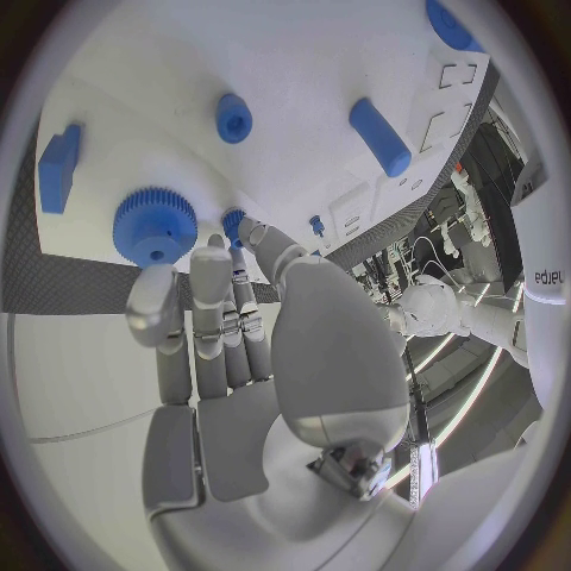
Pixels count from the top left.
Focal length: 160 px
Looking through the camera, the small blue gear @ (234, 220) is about 12.2 cm away.
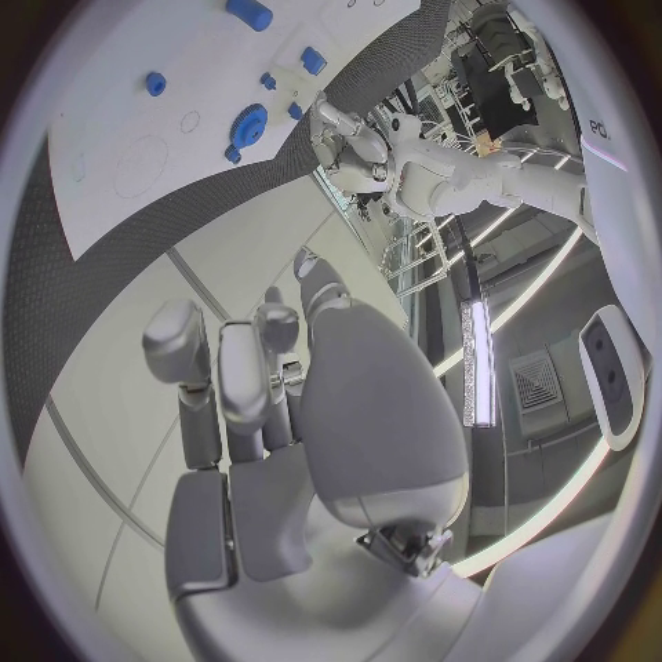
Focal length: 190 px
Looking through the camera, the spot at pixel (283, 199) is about 120.6 cm away.
